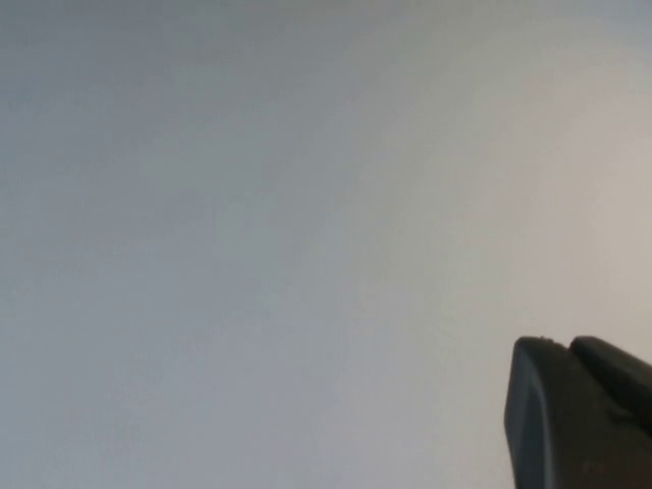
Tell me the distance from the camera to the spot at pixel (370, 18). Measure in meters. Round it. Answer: 0.49 metres.
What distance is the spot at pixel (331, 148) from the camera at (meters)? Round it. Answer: 0.46 metres.
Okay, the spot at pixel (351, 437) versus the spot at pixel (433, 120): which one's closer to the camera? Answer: The spot at pixel (351, 437).
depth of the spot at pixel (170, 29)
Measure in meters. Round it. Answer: 0.46 metres.
